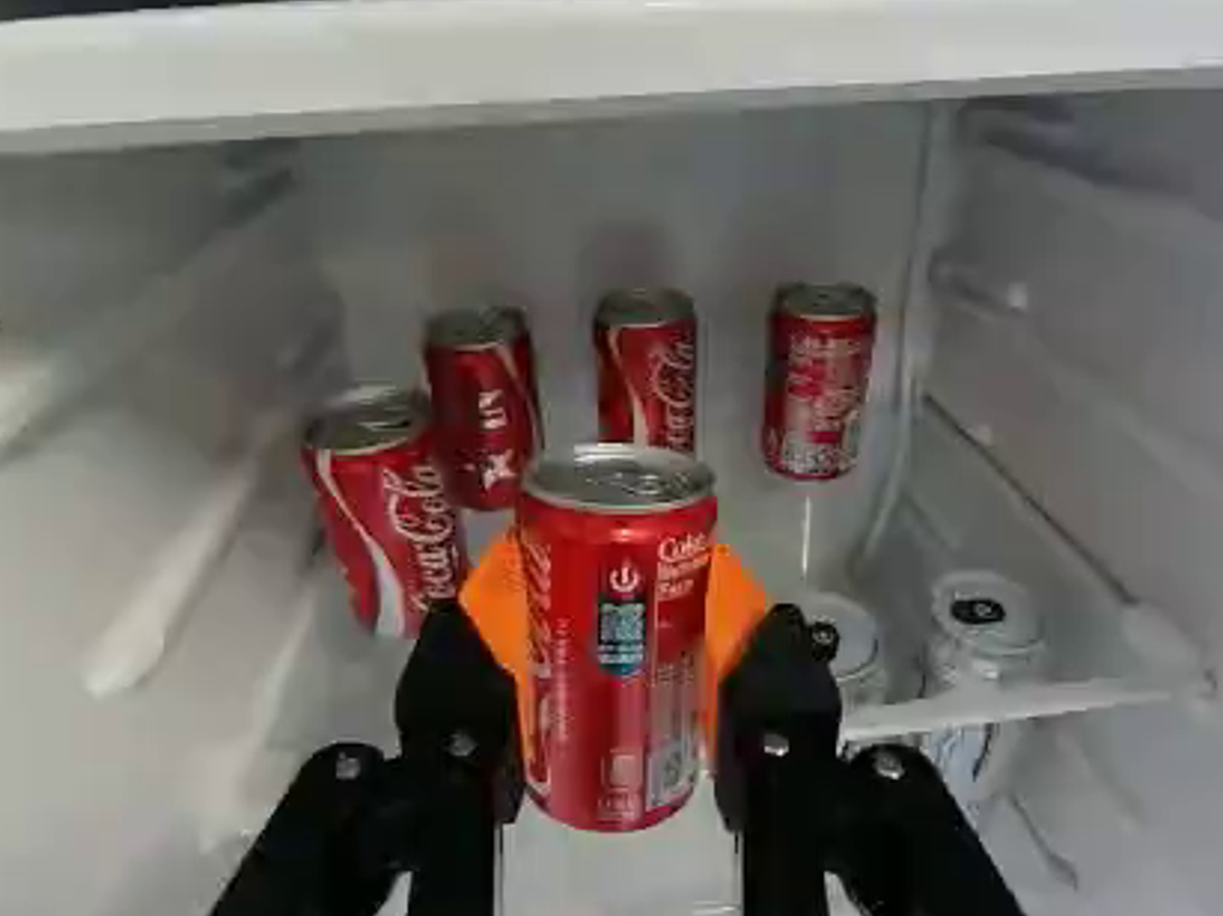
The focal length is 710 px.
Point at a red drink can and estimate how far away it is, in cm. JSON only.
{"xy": [819, 328], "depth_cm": 36.6}
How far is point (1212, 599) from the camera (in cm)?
28.1
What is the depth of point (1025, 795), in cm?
41.3
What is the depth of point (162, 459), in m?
0.250
